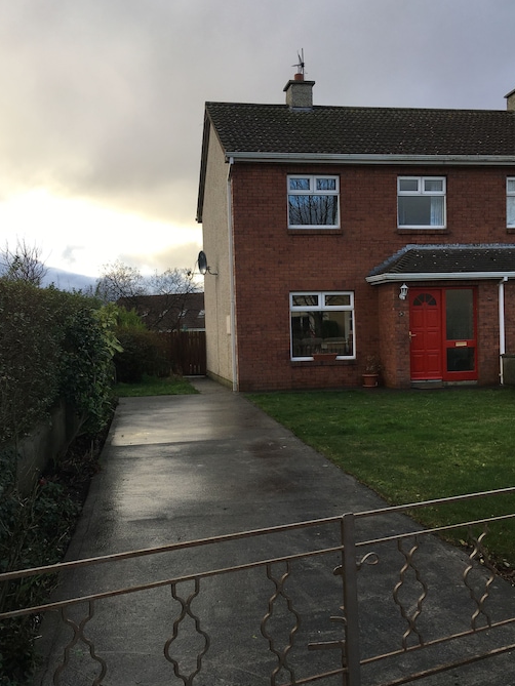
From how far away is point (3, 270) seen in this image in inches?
257

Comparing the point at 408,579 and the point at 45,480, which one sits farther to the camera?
the point at 45,480

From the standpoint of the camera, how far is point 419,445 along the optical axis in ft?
28.8

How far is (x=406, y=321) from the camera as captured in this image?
52.4 ft

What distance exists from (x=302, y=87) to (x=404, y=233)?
5.63 meters

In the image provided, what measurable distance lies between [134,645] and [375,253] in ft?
48.9

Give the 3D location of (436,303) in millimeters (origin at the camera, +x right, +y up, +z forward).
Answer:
(4603, 1027, 16259)

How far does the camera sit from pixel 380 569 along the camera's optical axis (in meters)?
4.60

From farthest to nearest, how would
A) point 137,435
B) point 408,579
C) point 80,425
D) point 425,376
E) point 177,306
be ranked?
1. point 177,306
2. point 425,376
3. point 137,435
4. point 80,425
5. point 408,579

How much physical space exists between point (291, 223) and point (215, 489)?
11.4m

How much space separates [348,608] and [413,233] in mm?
15743

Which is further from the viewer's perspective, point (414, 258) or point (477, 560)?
point (414, 258)

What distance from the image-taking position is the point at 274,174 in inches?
664

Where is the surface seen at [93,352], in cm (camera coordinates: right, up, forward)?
(-219, -12, 852)

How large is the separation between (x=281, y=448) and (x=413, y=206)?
35.7ft

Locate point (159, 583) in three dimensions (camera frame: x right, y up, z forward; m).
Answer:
(-0.41, -1.00, 2.62)

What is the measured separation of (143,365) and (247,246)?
690 cm

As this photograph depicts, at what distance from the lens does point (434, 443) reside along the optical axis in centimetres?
887

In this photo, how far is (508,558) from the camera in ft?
15.2

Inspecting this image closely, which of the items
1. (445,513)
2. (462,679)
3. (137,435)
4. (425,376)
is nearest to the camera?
(462,679)

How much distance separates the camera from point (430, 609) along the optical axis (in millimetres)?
3912

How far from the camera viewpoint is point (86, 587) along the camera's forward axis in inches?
175
